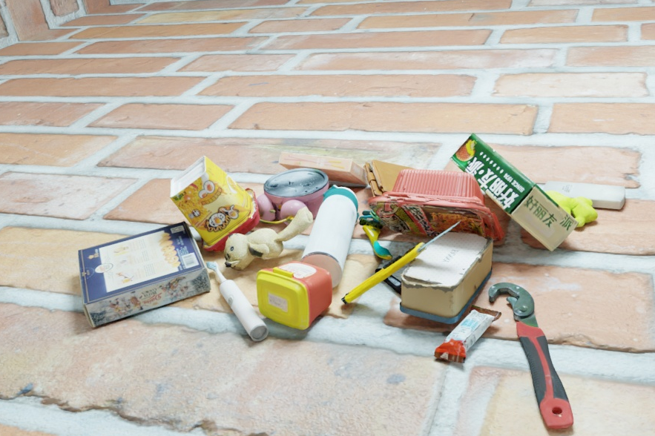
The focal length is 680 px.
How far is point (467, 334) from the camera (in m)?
0.861
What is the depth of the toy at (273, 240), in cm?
108.4
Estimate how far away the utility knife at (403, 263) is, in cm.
93.2
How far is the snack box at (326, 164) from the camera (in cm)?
129.8
